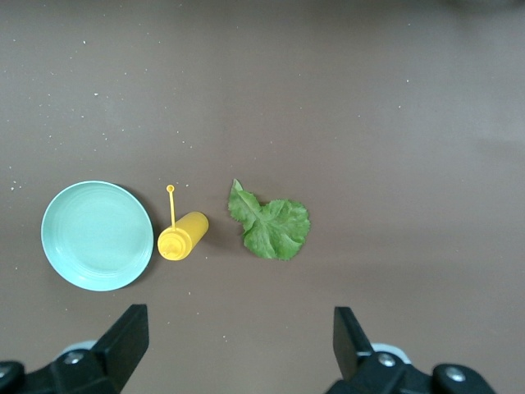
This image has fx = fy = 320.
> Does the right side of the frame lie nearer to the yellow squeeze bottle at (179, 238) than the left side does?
No
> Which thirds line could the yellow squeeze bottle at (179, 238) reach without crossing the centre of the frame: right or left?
Left
